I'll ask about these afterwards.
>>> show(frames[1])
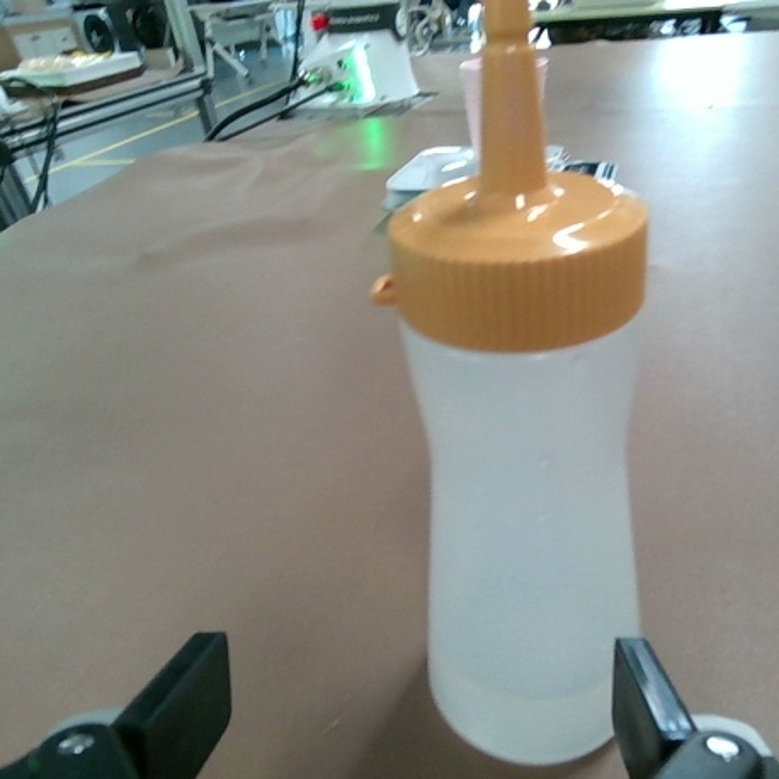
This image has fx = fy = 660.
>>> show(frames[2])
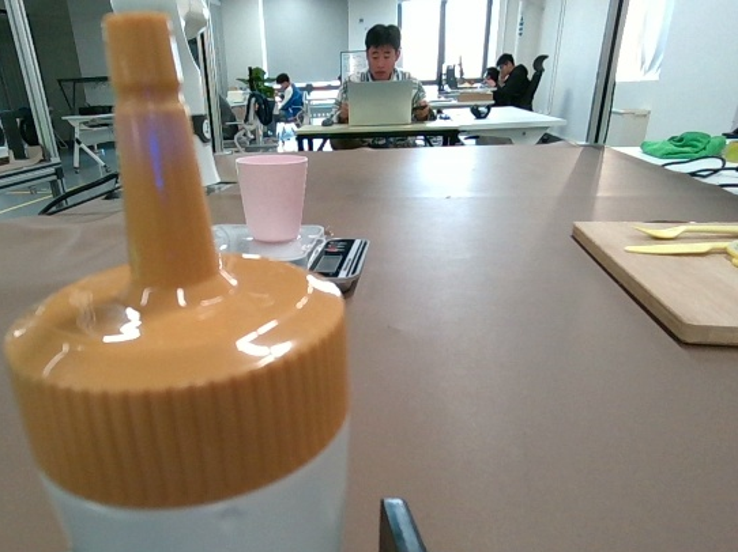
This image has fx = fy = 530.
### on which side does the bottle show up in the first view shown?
right

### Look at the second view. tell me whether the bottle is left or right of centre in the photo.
left

